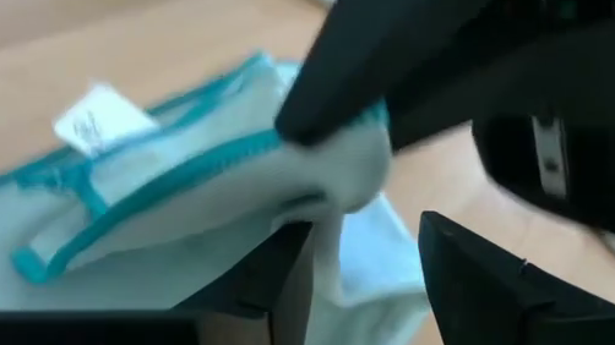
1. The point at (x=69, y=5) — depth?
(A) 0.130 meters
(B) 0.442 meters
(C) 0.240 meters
C
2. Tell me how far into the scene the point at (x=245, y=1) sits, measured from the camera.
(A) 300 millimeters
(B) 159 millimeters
A
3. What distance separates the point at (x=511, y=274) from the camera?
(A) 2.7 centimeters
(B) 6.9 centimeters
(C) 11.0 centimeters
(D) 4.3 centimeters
B
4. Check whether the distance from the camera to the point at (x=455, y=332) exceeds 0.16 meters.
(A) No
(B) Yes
A
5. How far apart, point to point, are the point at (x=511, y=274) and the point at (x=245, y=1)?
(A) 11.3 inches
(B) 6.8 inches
A
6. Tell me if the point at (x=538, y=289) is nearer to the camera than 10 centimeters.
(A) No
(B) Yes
B
